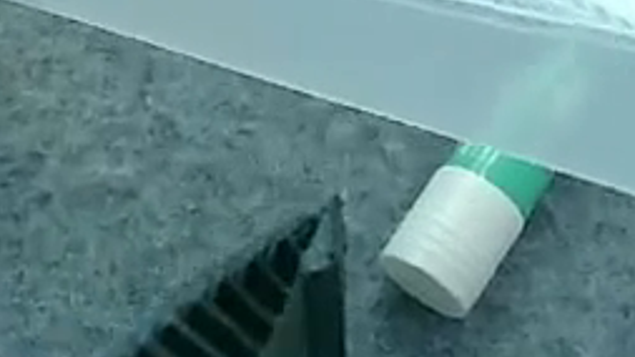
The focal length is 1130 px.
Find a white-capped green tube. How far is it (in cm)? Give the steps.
Location: (465, 230)
Edges: (420, 194), (508, 252)
Span in the image = sqrt((508 - 420)^2 + (252 - 194)^2) = 105 px
True span ≈ 2.0 cm
Depth = focal length * true span / span in the image = 1130 * 2.0 / 105 = 21.5 cm
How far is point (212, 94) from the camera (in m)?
0.241
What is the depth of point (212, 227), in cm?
22.7
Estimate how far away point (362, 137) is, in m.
0.237
